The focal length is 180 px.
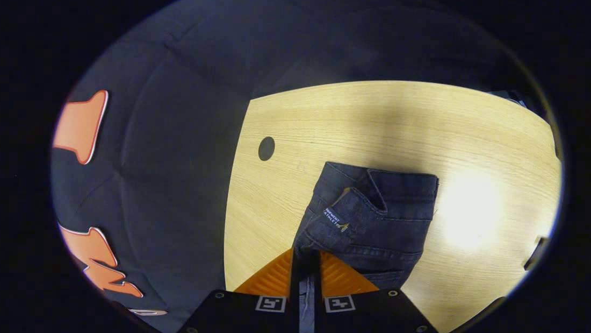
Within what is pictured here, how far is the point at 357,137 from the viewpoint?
0.23 m

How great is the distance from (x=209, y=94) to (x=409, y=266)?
502 millimetres

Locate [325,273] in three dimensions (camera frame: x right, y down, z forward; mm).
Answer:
(19, 78, 90)

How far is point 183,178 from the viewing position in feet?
1.10

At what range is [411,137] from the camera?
0.576 ft

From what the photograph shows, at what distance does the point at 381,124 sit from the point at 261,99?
1.036ft

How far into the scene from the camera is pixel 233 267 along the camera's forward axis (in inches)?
16.51

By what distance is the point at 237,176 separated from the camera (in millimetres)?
423

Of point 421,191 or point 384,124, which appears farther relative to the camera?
point 384,124

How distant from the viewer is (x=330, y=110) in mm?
266

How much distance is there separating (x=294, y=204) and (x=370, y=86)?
0.25 m

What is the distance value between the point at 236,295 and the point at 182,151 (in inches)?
14.23

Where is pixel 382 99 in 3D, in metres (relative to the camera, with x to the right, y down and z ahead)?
(0.123, -0.112, 0.208)

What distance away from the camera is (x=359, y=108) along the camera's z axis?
231 mm

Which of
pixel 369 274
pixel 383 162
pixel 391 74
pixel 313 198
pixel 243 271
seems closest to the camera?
pixel 369 274

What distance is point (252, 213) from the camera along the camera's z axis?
14.25 inches

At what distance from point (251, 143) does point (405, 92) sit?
0.34 m

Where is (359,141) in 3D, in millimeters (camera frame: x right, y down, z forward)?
(87, -40, 224)

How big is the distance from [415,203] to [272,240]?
26.9 cm

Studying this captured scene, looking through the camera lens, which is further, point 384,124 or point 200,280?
point 200,280

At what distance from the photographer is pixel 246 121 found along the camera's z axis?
1.439 feet

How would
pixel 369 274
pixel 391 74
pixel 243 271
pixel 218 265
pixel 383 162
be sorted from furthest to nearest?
pixel 391 74 → pixel 218 265 → pixel 243 271 → pixel 383 162 → pixel 369 274

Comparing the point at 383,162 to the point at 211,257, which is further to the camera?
the point at 211,257
